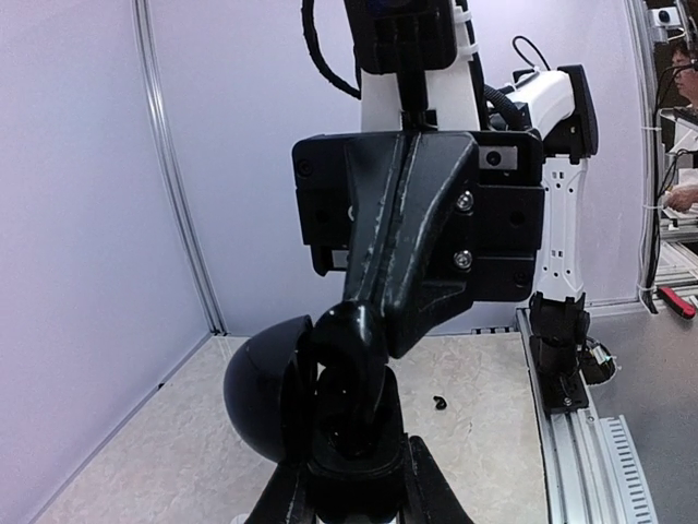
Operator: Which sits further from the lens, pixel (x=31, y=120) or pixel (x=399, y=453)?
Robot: Pixel (x=31, y=120).
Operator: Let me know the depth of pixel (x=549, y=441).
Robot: 43cm.
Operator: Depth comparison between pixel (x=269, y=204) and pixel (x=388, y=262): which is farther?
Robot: Pixel (x=269, y=204).
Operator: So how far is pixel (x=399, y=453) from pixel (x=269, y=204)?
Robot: 78cm.
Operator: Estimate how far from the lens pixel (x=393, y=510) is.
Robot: 6cm.
